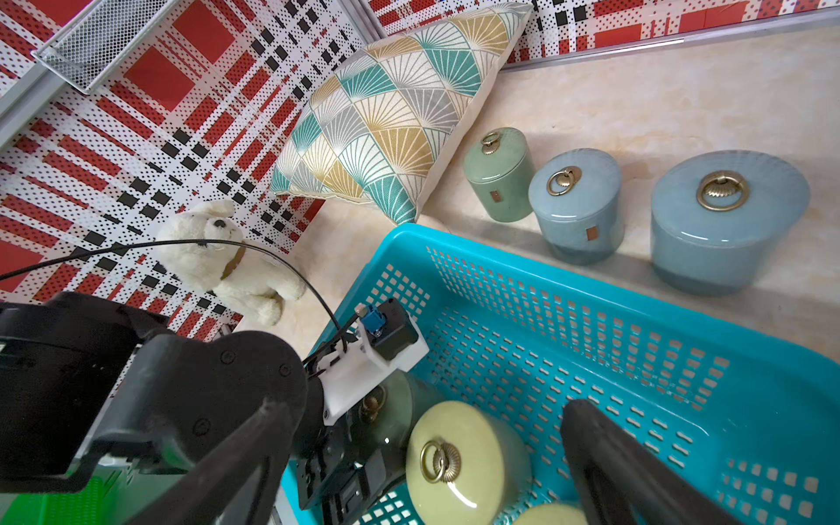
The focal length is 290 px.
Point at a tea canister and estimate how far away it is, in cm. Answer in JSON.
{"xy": [730, 199], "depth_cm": 20.0}
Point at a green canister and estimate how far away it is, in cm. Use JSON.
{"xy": [500, 170], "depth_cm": 33.9}
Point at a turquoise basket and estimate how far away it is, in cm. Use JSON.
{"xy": [724, 398], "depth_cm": 18.6}
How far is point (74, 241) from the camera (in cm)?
49.7
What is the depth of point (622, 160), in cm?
36.3
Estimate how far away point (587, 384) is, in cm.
27.0
